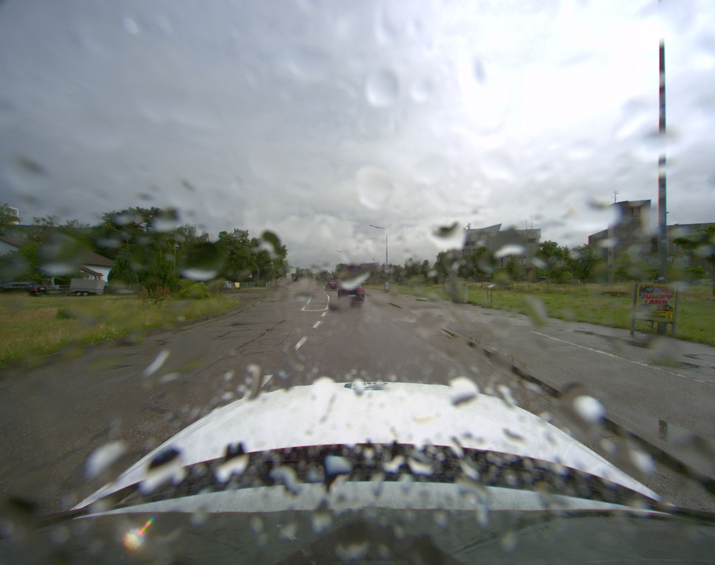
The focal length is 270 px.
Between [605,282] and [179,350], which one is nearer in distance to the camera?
[179,350]

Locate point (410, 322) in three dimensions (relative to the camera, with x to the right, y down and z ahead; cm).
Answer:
(169, 147, 953)

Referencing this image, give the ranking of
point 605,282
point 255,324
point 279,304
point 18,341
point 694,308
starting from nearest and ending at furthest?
point 18,341
point 255,324
point 694,308
point 279,304
point 605,282

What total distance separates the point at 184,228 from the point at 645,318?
88.6m

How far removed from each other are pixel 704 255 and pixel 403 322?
817 inches

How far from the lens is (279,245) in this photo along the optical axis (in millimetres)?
76338

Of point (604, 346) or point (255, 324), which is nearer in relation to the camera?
point (604, 346)

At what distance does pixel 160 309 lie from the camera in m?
12.0

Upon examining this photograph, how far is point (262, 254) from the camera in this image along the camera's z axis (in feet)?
165

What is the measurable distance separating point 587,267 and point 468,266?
30361 mm

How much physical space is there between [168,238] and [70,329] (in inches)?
2531

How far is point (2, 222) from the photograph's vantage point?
5516 cm

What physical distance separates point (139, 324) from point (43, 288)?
37.1 metres

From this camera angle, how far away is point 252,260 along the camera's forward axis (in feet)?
152

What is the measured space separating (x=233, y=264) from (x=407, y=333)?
127 feet

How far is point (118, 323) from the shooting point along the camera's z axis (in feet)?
29.1

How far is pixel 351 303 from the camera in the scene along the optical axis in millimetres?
16830

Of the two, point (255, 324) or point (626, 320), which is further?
point (255, 324)

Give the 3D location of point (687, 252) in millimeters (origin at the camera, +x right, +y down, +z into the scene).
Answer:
(20663, -1797, 17038)

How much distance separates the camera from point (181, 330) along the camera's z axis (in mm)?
10257

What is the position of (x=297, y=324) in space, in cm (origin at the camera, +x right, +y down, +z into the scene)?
(-238, 156, 974)

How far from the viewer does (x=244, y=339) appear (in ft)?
23.8

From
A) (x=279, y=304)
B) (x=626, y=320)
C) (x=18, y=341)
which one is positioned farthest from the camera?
(x=279, y=304)
